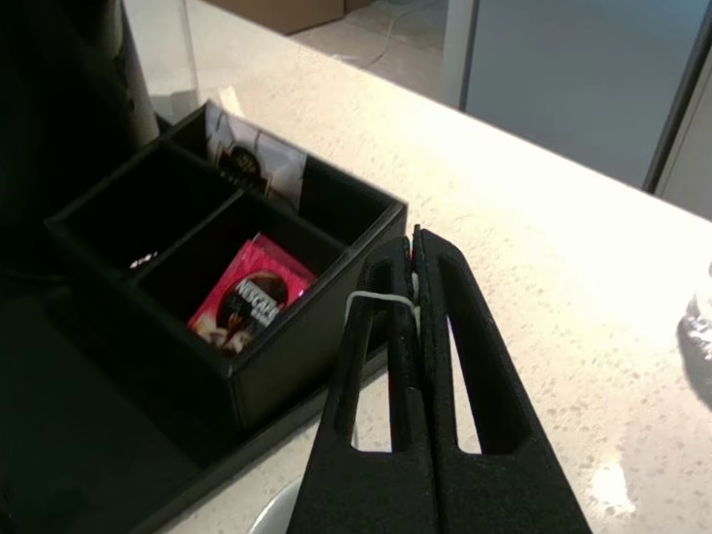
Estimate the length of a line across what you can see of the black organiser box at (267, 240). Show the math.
True span ≈ 14.4 cm
Edge pixels: (133, 342), (353, 176)
Apparent span = √((353 - 133)² + (342 - 176)²) = 276 px
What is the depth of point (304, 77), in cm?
63.3
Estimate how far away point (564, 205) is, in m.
0.47
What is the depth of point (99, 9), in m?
0.33
